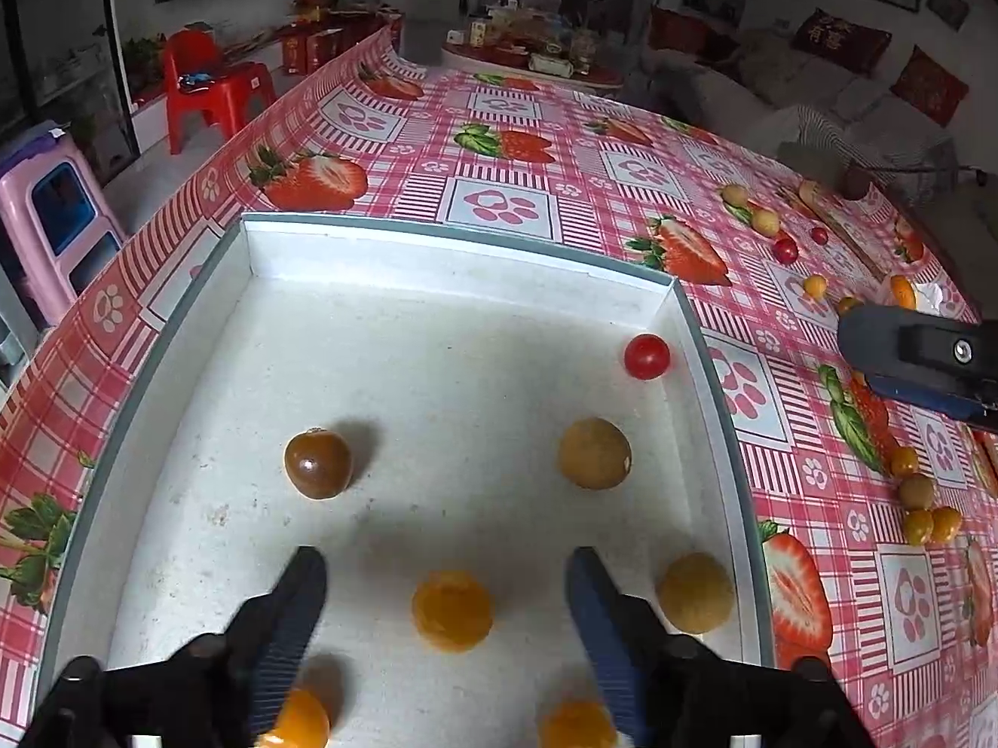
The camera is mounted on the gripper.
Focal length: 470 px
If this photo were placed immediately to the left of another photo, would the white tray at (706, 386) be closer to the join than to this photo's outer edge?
Yes.
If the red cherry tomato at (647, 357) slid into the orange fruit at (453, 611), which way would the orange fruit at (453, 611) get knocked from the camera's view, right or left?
Left.
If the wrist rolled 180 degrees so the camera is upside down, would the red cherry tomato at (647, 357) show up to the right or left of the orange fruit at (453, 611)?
Left.
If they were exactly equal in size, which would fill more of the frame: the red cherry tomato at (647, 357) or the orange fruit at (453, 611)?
The orange fruit.
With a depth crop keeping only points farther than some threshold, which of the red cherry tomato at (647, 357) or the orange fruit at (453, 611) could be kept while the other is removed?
The red cherry tomato.
